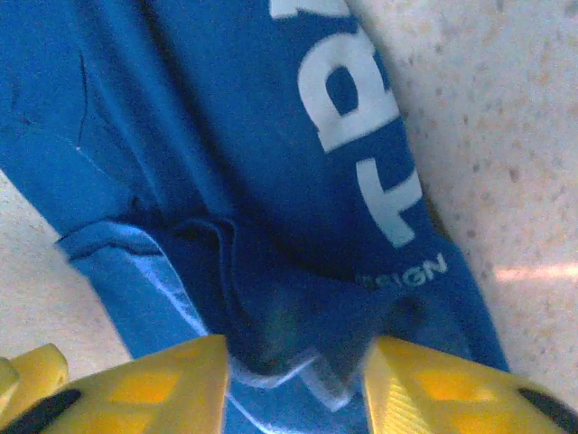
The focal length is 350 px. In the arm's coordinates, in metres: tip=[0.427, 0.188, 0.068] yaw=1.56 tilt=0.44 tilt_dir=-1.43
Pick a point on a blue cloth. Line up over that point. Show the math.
Blue cloth: at (211, 151)
Where the gripper would land: (328, 293)
Error right in the picture ≈ -0.050 m
Error up in the picture ≈ 0.036 m
Picture right, in the arm's axes = (cos(yaw), sin(yaw)) = (cos(1.56), sin(1.56)) = (0.011, 1.000)
Picture up, in the arm's axes = (-sin(yaw), cos(yaw)) = (-1.000, 0.011)
Move = error right × picture right + error up × picture up = -0.050 × (0.011, 1.000) + 0.036 × (-1.000, 0.011) = (-0.037, -0.050) m
Goal = tip + move = (0.427, 0.188) + (-0.037, -0.050) = (0.390, 0.138) m
Length of the move = √((-0.037)² + (-0.050)²) = 0.062 m
Lined up to begin with (within 0.02 m)? 0.062 ≥ 0.02, so no
